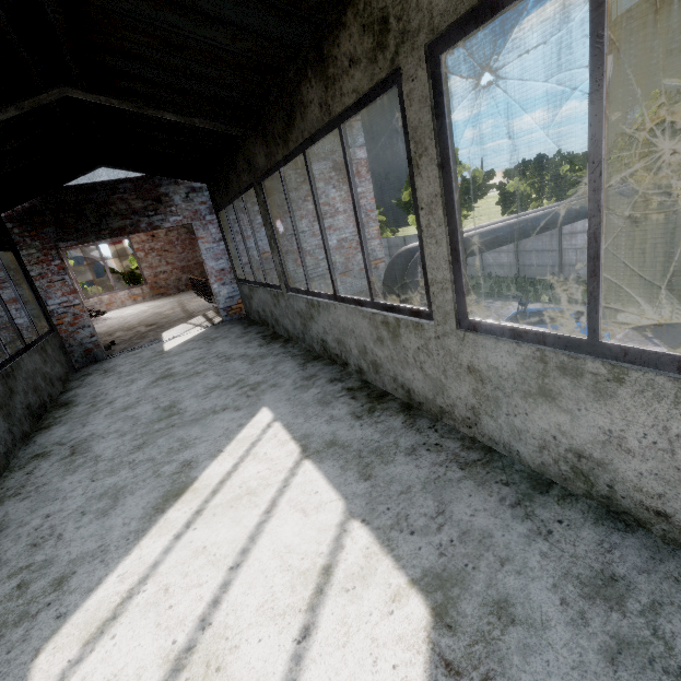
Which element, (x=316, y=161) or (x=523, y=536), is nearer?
(x=523, y=536)

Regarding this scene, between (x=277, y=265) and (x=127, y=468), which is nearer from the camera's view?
(x=127, y=468)

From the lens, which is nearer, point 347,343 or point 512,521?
point 512,521

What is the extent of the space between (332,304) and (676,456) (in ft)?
9.46

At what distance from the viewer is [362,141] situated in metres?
8.71

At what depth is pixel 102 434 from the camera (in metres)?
3.79

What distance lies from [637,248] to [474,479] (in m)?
16.6

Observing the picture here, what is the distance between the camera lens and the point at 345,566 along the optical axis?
1755 millimetres

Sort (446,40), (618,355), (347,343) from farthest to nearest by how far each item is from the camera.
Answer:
(347,343) > (446,40) > (618,355)

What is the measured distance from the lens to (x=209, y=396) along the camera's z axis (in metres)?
4.15

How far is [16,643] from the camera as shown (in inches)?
68.9

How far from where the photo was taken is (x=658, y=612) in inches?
51.8

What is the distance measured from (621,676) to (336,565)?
1128 mm

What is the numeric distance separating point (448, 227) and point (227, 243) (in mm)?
6336

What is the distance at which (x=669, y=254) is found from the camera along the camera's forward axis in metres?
13.0

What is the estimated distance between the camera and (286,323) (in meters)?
5.50

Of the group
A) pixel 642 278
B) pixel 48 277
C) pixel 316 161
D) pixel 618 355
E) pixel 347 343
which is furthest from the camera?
pixel 642 278

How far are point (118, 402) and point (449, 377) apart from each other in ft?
14.0

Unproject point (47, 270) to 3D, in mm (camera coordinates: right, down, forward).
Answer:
(-5309, -1272, 6334)

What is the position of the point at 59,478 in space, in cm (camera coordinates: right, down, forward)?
(-250, 122, 313)

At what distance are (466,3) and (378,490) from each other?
251 centimetres

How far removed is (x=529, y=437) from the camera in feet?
6.62

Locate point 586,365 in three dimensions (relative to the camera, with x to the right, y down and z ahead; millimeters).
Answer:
(1116, 113, 1586)
